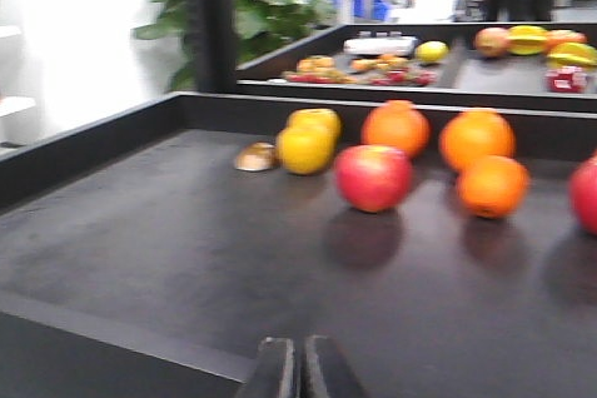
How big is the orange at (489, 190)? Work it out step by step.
Real span ≈ 8.0 cm
Edges: (469, 211), (517, 162)
Span in the image = √((517 - 469)² + (211 - 162)²) = 69 px
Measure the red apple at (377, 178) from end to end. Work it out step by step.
Real span ≈ 9.6 cm
Edges: (336, 178), (411, 178)
Span in the image = 411 - 336 = 75 px
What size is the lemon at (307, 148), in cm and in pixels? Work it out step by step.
Real span ≈ 8.7 cm
Edges: (277, 151), (333, 147)
Span in the image = √((333 - 277)² + (151 - 147)²) = 56 px
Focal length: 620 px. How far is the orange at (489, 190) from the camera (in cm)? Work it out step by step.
Distance = focal length · real span / span in the image = 620 · 8.0 / 69 = 71.9 cm
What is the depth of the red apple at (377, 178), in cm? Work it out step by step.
Distance = focal length · real span / span in the image = 620 · 9.6 / 75 = 79.4 cm
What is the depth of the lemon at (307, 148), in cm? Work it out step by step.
Distance = focal length · real span / span in the image = 620 · 8.7 / 56 = 96.3 cm
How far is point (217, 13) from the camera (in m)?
1.186
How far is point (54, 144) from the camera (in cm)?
97.4
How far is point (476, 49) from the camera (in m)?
1.716
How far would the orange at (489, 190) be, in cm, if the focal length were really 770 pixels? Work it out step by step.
Distance = focal length · real span / span in the image = 770 · 8.0 / 69 = 89.3 cm
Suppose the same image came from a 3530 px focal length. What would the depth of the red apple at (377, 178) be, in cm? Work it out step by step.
Distance = focal length · real span / span in the image = 3530 · 9.6 / 75 = 451.8 cm
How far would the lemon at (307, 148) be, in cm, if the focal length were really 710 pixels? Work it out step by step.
Distance = focal length · real span / span in the image = 710 · 8.7 / 56 = 110.3 cm
